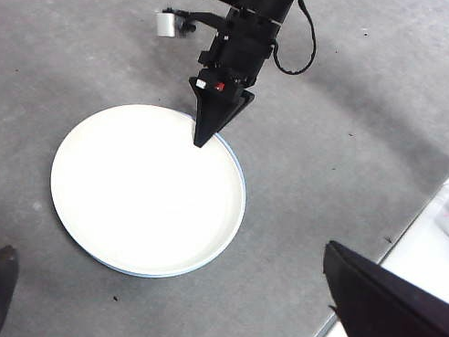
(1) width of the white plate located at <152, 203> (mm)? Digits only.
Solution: 219
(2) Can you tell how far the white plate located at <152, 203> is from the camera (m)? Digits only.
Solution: 0.463
